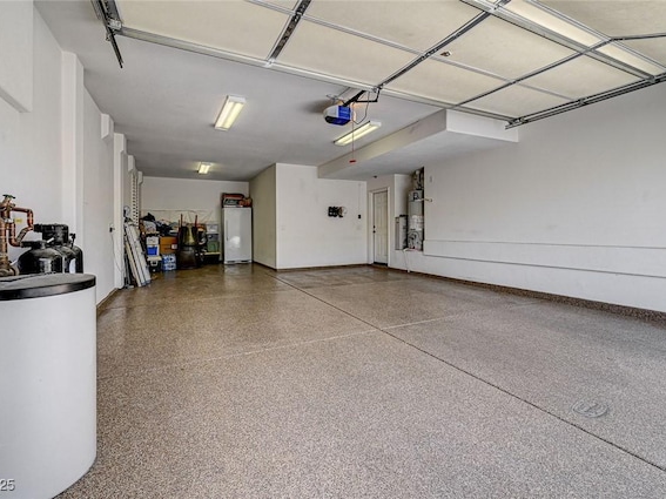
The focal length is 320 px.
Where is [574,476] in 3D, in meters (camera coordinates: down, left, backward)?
(1.00, -1.07, -1.44)

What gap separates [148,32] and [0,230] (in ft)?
6.52

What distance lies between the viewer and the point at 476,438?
168 cm

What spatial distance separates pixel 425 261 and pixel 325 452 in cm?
655

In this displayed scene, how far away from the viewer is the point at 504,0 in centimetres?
237

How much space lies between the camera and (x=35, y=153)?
8.55 feet

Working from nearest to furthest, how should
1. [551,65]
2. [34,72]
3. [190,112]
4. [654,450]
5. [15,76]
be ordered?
[654,450]
[15,76]
[34,72]
[551,65]
[190,112]

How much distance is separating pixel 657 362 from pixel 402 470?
2708 mm

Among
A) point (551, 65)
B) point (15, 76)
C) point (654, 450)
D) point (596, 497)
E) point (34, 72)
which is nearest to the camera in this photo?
point (596, 497)

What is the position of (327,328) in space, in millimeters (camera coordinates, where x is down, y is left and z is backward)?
(878, 71, -3537)

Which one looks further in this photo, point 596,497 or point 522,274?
point 522,274

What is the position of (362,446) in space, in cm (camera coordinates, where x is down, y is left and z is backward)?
(99, -15, -160)

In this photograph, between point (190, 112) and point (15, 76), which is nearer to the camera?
point (15, 76)

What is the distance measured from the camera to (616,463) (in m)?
1.52

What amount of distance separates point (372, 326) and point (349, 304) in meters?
1.11

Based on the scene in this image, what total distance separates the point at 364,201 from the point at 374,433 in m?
8.57

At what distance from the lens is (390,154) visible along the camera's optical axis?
652cm

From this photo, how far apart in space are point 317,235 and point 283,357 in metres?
6.65

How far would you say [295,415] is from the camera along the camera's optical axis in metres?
1.86

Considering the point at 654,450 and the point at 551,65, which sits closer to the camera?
the point at 654,450

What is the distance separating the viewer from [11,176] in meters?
2.17

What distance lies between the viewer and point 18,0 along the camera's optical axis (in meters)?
2.09

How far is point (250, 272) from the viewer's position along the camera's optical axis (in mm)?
8361
